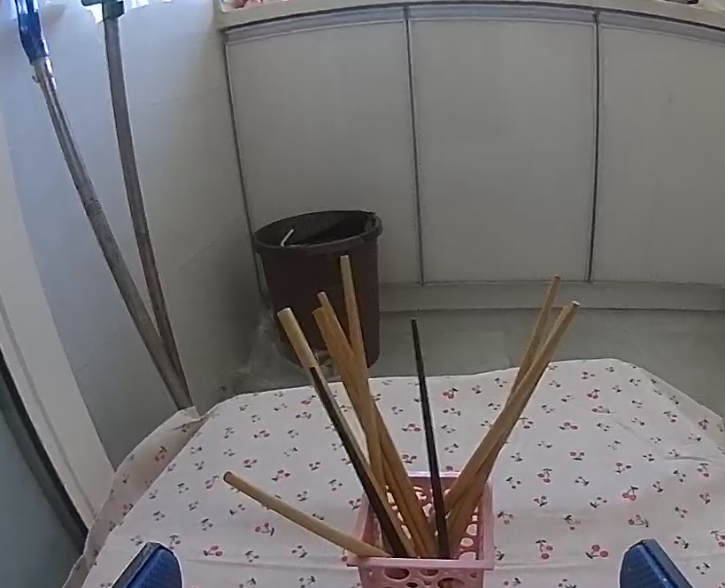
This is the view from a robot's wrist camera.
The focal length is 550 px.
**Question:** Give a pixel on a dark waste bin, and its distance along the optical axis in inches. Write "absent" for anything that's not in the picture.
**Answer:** (323, 277), 39.8 inches

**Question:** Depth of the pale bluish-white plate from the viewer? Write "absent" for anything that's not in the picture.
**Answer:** absent

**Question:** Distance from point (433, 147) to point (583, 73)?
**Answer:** Straight line: 14.8 inches.

